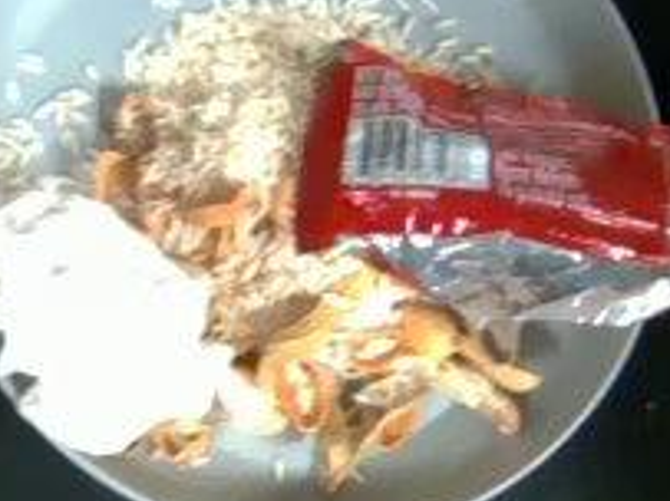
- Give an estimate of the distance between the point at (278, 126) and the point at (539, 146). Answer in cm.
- about 6.1cm
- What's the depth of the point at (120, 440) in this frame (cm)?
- about 23.9cm
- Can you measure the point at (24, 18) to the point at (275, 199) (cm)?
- about 8.2cm
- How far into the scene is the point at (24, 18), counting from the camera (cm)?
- about 27.6cm
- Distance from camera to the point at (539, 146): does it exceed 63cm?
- no
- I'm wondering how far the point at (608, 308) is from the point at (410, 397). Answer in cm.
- about 5.2cm
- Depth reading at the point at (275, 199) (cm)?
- about 26.4cm
